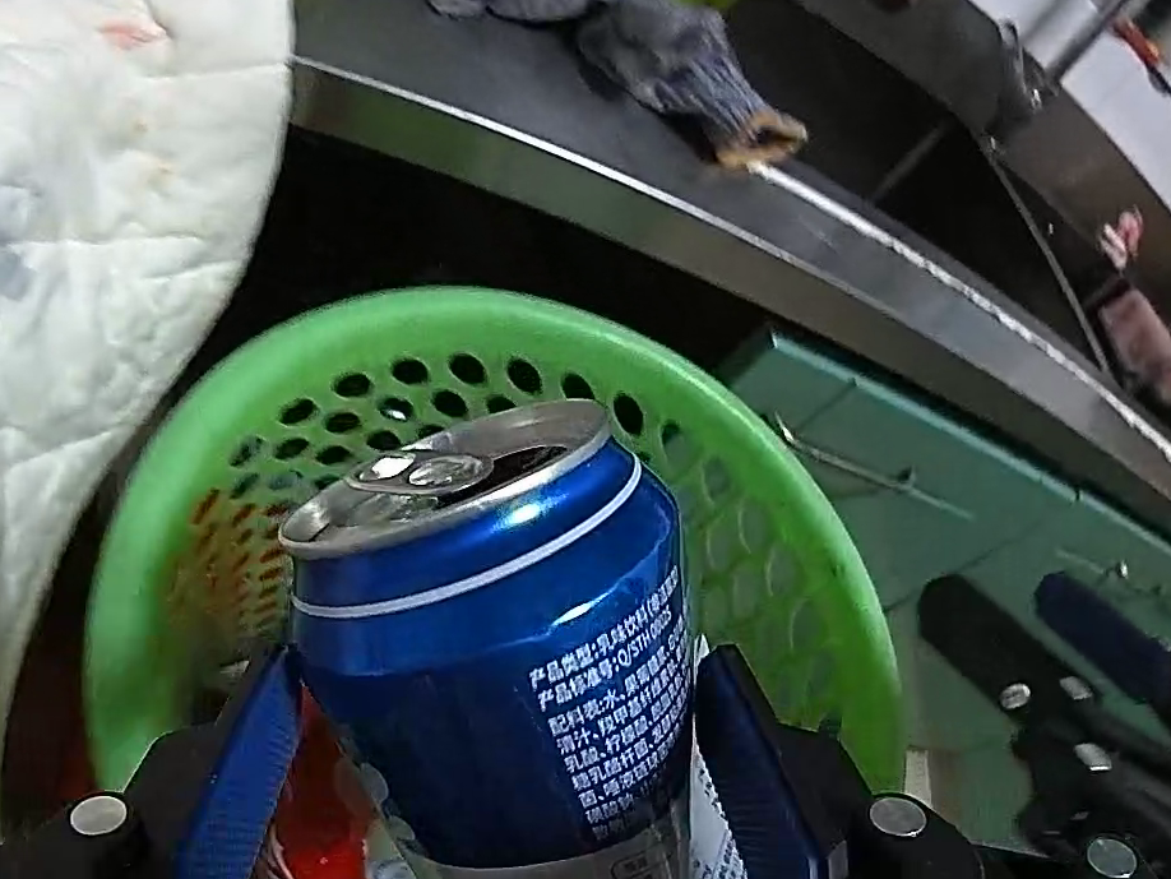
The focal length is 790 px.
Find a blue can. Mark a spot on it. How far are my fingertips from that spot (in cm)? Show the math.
Where the fingertips would meet: at (496, 665), depth ≈ 13.1 cm
Blue can: at (489, 588), depth ≈ 9.4 cm
Forward = object depth - fingertip depth = 9.4 - 13.1 = -3.7 cm
Right of the fingertips ≈ -0.1 cm
Down from the fingertips ≈ -1.9 cm
Distance = sqrt(forward^2 + right^2 + down^2) = sqrt((-3.7)^2 + (-0.1)^2 + (-1.9)^2) = 4.2 cm
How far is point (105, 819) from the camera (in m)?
0.07
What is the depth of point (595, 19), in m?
0.33
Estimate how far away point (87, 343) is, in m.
0.24
